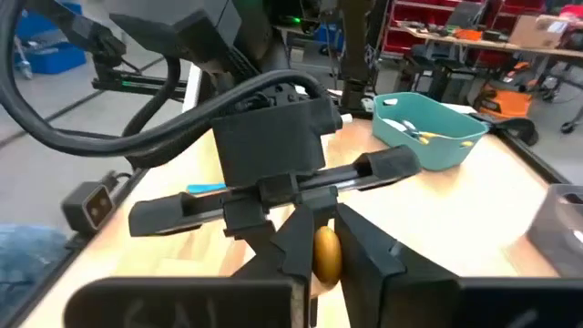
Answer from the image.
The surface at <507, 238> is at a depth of 42.2 cm.
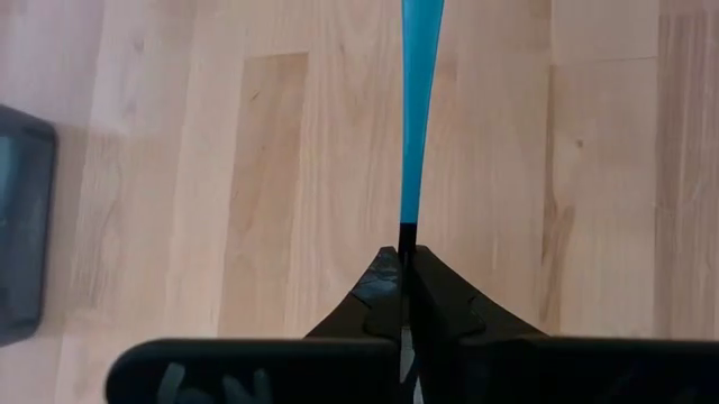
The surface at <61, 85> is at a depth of 30.0 cm.
